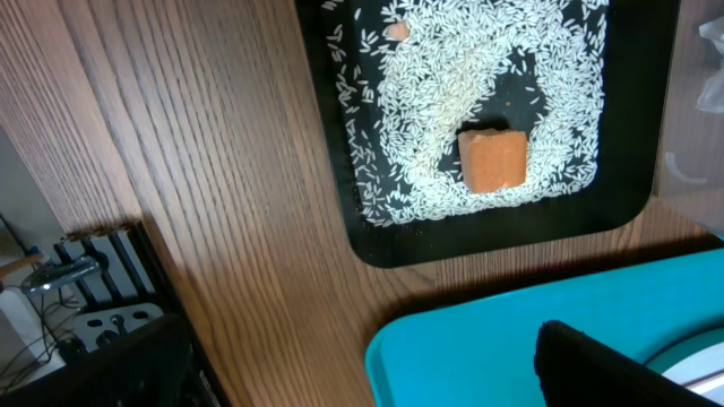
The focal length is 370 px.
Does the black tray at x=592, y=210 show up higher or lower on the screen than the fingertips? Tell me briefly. The black tray at x=592, y=210 is higher in the 2D image.
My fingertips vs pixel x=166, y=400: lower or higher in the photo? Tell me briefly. In the photo, the fingertips appear higher than pixel x=166, y=400.
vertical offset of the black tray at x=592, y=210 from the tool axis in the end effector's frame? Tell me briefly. Move the gripper 47 mm down.
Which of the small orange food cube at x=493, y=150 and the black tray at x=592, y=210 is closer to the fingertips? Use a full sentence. Comparing distances from the fingertips to the black tray and to the small orange food cube at x=493, y=150, the shorter one belongs to the small orange food cube.
